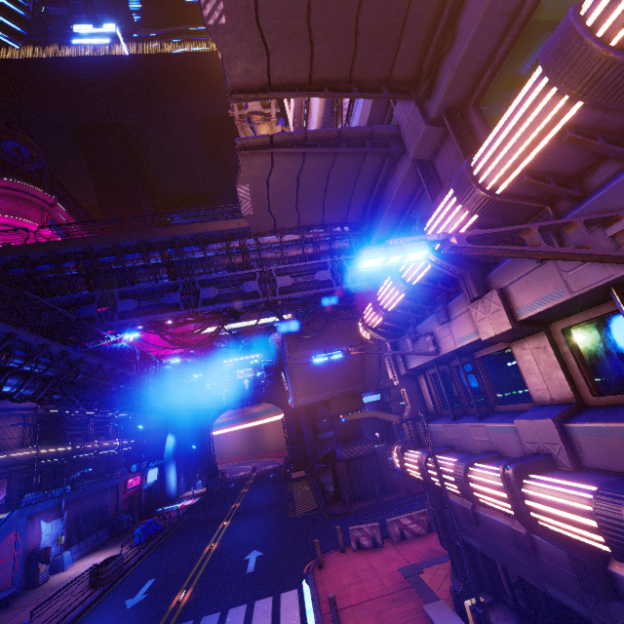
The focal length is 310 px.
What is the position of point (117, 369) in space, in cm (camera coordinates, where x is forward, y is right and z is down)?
(2123, -1324, 388)

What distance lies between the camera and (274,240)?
21.1 metres

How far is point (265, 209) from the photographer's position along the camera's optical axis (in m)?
9.83

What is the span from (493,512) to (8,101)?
3419 inches

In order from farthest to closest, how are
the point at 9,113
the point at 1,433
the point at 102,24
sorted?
the point at 102,24, the point at 9,113, the point at 1,433

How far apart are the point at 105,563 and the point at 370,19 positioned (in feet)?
87.9

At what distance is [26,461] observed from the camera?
27.6 metres

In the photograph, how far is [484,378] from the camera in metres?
7.34

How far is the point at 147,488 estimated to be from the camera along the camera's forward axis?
3906 centimetres

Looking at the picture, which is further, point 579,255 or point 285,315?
point 285,315

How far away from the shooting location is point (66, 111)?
190ft

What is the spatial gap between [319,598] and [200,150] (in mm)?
80052

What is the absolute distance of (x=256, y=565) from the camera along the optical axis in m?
16.0

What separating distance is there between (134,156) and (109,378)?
62.4m

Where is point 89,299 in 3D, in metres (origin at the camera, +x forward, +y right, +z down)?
(19.83, -14.16, -0.77)

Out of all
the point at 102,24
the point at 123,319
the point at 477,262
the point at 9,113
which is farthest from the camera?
the point at 102,24

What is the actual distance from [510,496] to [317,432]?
4736cm

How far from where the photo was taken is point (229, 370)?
52844 millimetres

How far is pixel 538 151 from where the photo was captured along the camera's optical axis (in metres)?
3.87

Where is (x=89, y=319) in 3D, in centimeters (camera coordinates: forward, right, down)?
(1947, -1390, 46)

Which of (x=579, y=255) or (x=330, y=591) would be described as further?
(x=330, y=591)

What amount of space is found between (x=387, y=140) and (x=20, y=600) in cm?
2959

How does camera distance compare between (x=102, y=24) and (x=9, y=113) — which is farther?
(x=102, y=24)
